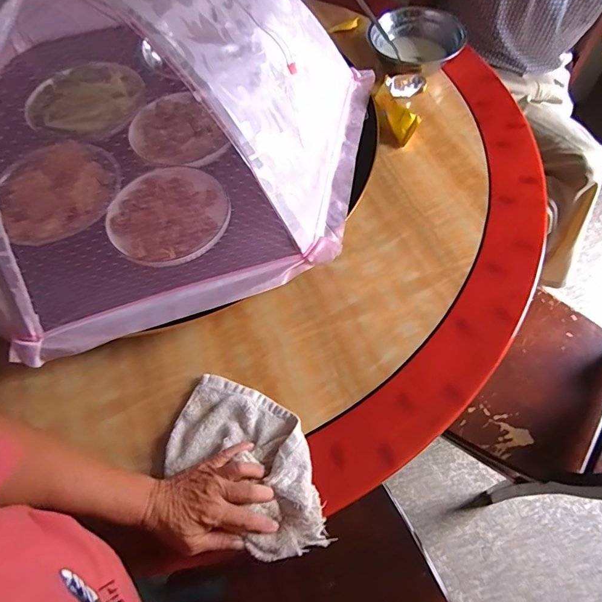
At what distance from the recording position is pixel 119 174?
0.705m

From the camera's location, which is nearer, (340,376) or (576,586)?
(340,376)

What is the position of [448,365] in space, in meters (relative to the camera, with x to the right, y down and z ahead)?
(0.195, 0.085, 0.533)

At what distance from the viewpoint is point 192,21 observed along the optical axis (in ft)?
1.635

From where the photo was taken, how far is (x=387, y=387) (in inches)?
20.82

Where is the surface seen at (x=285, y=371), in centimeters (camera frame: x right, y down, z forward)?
(-2.0, 9.4, 55.4)

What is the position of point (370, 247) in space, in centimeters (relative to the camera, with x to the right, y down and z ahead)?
(10.8, -8.2, 63.7)

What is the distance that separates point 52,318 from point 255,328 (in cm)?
26.0

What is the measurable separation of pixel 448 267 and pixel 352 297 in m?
0.151

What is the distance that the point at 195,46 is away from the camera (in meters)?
0.489

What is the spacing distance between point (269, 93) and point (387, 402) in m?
0.424

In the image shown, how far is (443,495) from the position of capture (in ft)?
3.732

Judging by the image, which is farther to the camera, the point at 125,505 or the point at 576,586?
the point at 576,586

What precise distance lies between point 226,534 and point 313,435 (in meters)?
0.144

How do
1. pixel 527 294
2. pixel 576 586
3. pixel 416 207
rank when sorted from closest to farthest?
pixel 527 294
pixel 416 207
pixel 576 586

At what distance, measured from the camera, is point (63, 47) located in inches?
34.87

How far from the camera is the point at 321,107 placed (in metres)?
0.635

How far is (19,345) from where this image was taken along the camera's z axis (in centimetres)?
54.9

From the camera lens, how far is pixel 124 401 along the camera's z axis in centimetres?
54.5

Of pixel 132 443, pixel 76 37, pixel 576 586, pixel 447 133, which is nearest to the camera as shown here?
pixel 132 443

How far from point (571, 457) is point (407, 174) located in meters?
0.625

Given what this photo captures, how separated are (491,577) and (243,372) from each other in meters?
0.975

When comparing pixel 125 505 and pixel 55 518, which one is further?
pixel 125 505
